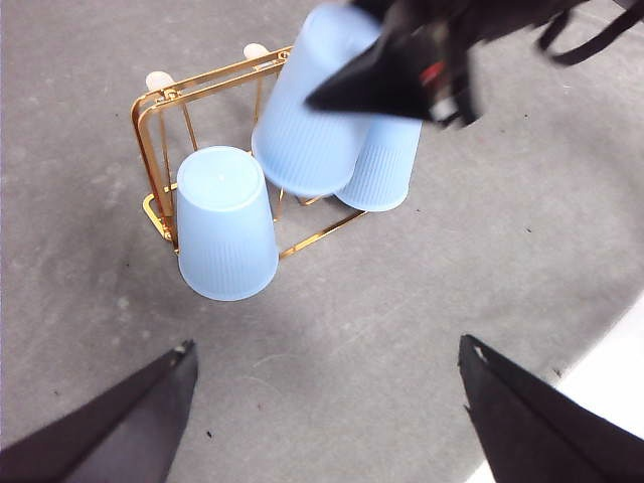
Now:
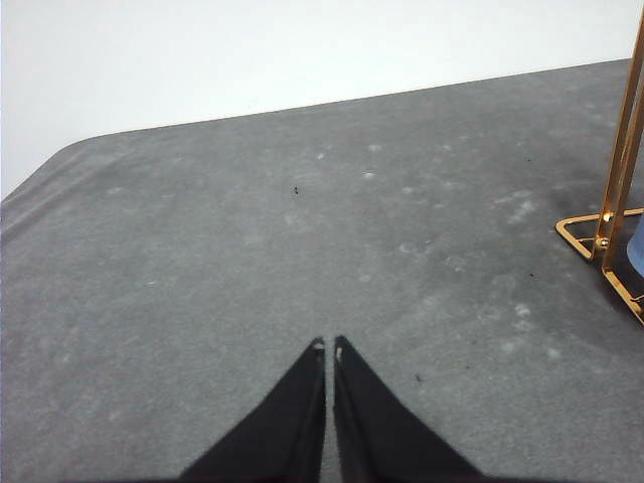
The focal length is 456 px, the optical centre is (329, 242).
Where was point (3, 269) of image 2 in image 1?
out of view
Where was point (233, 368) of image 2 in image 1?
hidden
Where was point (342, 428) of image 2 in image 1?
on the gripper
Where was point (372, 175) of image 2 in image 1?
hidden
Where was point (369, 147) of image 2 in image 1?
hidden
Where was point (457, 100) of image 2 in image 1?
hidden
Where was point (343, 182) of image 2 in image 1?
hidden
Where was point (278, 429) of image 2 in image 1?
on the gripper
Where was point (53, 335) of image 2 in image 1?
out of view
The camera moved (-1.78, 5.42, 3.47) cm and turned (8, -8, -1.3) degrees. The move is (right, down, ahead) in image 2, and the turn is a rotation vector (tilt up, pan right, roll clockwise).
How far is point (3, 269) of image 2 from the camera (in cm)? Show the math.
In image 1: out of view, so can't triangulate
Estimated depth: about 39.8 cm
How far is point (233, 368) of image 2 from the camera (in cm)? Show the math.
In image 1: hidden, so can't triangulate
Estimated depth: about 32.7 cm
